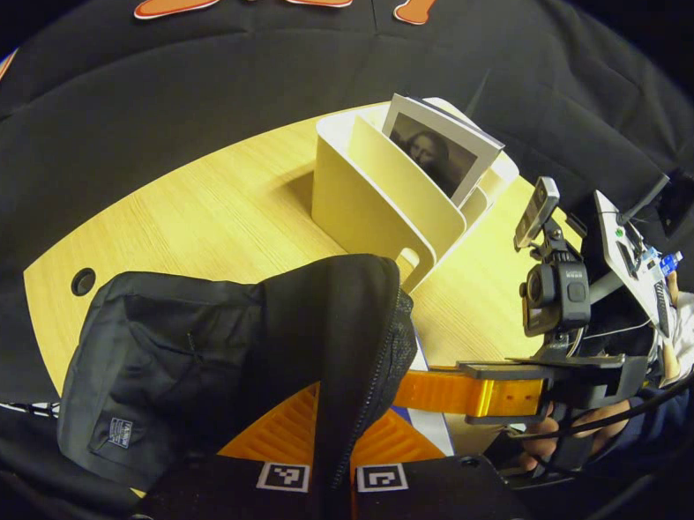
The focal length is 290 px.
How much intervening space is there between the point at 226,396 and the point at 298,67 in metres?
0.644

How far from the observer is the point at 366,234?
38.4cm

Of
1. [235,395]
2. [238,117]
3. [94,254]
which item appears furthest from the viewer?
[238,117]

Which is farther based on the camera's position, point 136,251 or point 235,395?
point 136,251

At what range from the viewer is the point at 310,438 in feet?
0.281

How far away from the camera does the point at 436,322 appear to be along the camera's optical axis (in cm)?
41.6

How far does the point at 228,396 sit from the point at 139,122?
48.2 cm

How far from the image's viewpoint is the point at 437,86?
71.3 cm

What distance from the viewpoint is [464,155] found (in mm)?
331

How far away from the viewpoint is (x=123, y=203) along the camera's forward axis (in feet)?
1.387

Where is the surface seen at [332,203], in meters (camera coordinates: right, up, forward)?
(-0.021, 0.094, 0.401)

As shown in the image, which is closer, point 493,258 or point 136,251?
point 136,251

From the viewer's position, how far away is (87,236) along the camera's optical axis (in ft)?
1.217

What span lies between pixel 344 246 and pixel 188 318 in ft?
0.882

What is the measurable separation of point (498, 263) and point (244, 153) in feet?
1.946

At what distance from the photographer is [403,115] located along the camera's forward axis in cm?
35.1

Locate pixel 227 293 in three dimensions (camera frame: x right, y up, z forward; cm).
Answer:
(-12.7, -3.9, 28.0)

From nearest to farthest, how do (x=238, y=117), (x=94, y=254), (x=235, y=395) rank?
(x=235, y=395) → (x=94, y=254) → (x=238, y=117)

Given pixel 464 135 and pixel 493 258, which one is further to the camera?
pixel 493 258

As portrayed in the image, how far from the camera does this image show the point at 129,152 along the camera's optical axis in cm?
35.1

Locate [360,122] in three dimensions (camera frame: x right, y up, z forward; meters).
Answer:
(0.023, 0.227, 0.367)

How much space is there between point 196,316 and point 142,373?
3.85 inches

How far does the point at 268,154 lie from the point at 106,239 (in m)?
0.387
